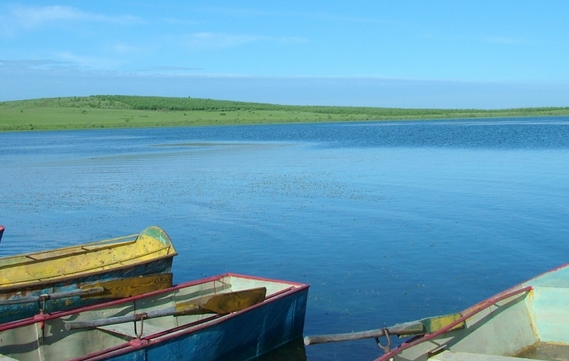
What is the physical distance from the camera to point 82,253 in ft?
45.1

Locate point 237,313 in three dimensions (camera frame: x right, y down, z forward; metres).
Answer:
(-0.69, 1.93, 9.47)

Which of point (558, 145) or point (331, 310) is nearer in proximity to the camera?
point (331, 310)

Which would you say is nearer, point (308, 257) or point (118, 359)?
point (118, 359)

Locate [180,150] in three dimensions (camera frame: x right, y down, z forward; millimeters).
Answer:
(-8453, -2453, 52615)

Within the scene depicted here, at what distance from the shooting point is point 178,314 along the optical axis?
30.9ft

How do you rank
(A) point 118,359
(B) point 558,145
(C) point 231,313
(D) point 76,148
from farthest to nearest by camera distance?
1. (D) point 76,148
2. (B) point 558,145
3. (C) point 231,313
4. (A) point 118,359

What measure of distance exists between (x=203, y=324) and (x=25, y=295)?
4.20m

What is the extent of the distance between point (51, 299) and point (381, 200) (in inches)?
535

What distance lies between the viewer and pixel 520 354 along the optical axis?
29.2 ft

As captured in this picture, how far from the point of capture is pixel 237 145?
5796 cm

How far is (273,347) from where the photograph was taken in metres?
10.4

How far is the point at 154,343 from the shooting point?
8488 millimetres

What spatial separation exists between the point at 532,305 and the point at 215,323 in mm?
4627

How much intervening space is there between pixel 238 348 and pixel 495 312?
3.75 metres

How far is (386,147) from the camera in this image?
48.8m

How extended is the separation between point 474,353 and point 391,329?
1320 millimetres

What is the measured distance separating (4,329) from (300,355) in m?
4.37

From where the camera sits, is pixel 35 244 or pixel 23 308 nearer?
pixel 23 308

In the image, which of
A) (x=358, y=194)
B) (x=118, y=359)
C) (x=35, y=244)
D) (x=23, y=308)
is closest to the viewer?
(x=118, y=359)

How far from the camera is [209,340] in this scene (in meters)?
9.20

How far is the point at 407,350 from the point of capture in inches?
286

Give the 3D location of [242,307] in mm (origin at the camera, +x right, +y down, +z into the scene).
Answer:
(-629, 1915, 9818)
